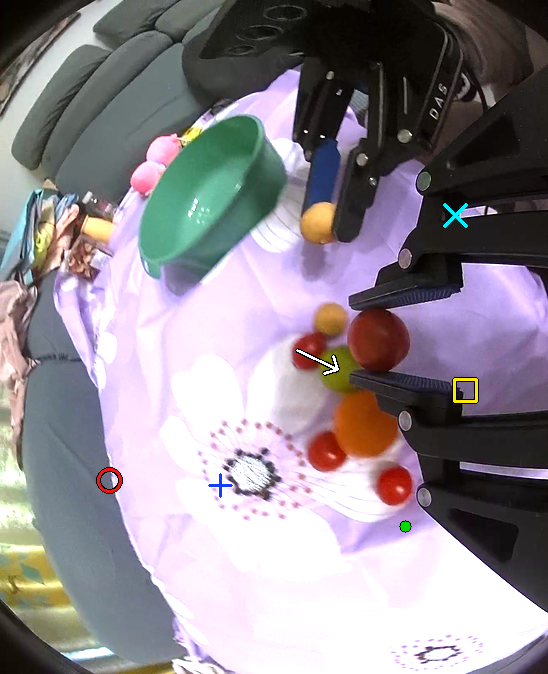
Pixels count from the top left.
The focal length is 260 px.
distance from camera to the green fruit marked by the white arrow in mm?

165 mm

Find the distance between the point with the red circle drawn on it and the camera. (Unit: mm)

399 mm

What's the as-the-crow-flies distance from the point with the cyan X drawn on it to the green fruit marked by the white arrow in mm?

122 mm

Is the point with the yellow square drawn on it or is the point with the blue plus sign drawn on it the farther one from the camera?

The point with the blue plus sign drawn on it

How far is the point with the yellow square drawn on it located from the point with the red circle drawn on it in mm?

597 mm

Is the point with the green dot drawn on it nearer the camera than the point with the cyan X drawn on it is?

No

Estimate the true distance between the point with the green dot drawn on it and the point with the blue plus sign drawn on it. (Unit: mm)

157 mm

